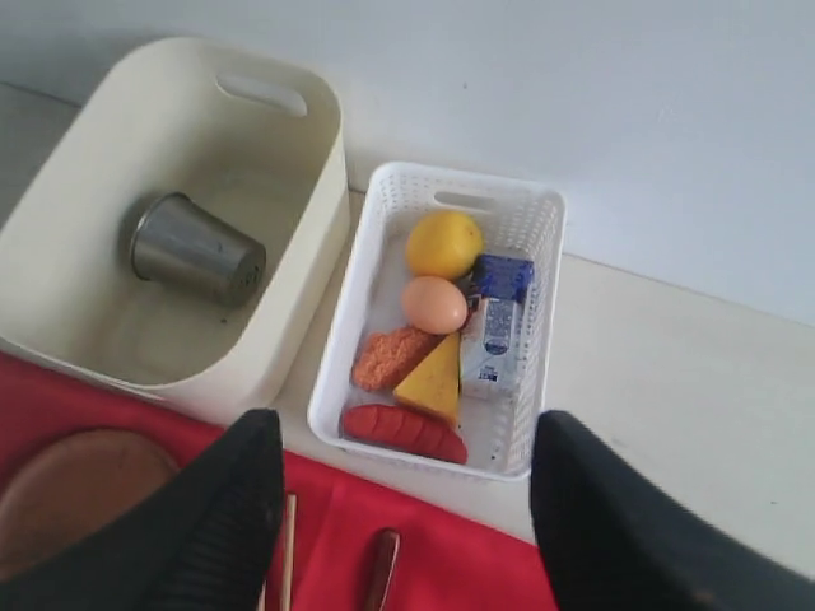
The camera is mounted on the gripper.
end effector approach offset of the egg (cm): 33
sideways offset of the yellow lemon from fingertips (cm; count left as positive): -4
TCP to the yellow lemon along tool axis (cm): 36
required lateral move for the egg: right
